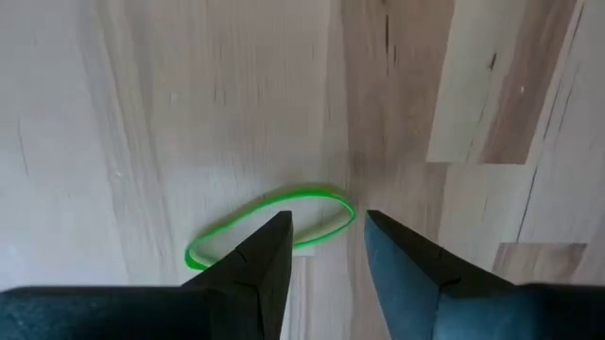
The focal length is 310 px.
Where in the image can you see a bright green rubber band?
[304, 193]

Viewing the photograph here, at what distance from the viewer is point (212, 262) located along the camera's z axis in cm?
14.4

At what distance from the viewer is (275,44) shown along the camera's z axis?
0.364 feet

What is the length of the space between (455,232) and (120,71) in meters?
0.16

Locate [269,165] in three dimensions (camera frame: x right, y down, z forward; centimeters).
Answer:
(-1.4, -0.3, 12.8)

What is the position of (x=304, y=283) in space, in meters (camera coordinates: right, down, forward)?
(0.000, 0.055, 0.151)

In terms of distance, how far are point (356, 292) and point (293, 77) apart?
108 millimetres

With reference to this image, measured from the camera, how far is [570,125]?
0.12 meters

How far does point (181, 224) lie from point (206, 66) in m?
0.07

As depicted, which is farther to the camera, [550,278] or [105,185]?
[550,278]

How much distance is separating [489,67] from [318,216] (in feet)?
0.30

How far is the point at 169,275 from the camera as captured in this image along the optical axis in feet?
0.48

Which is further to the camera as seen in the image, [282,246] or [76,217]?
[76,217]

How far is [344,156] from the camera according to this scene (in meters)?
0.13

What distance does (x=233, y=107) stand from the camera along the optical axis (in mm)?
118

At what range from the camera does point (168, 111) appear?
0.388 ft

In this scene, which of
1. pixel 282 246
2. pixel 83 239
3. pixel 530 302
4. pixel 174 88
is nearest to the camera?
pixel 530 302

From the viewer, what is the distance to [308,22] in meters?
0.11
